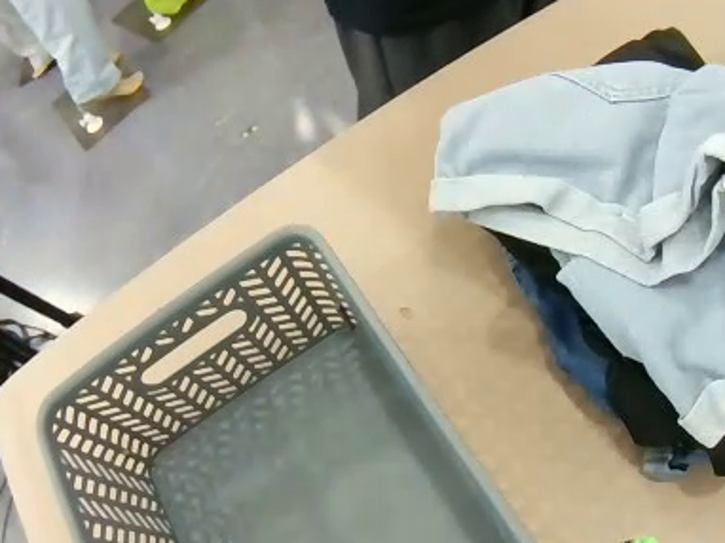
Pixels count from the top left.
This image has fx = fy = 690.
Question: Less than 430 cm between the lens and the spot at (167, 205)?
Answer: Yes

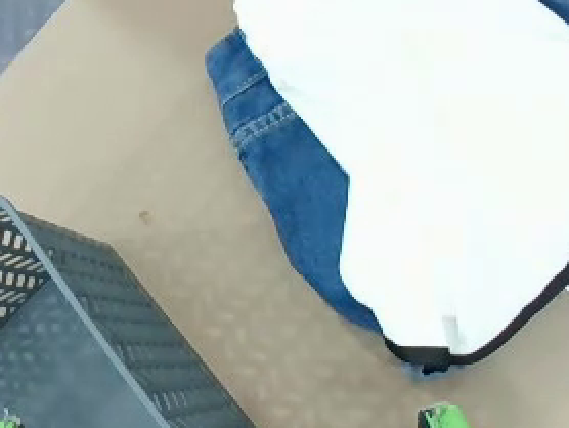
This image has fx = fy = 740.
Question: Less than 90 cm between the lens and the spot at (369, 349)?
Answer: Yes

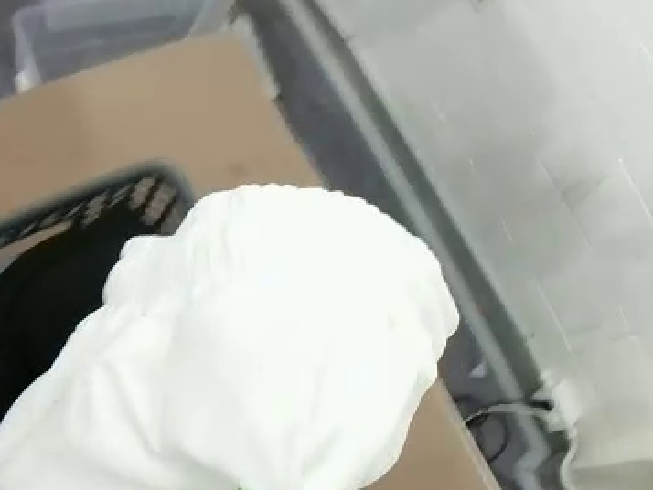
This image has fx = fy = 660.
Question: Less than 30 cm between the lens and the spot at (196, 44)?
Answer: No

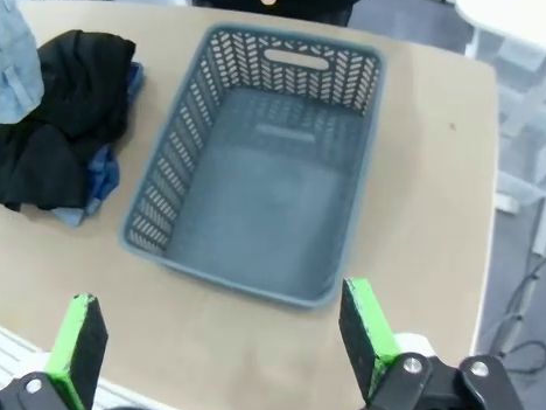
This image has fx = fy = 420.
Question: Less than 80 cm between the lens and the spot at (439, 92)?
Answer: Yes

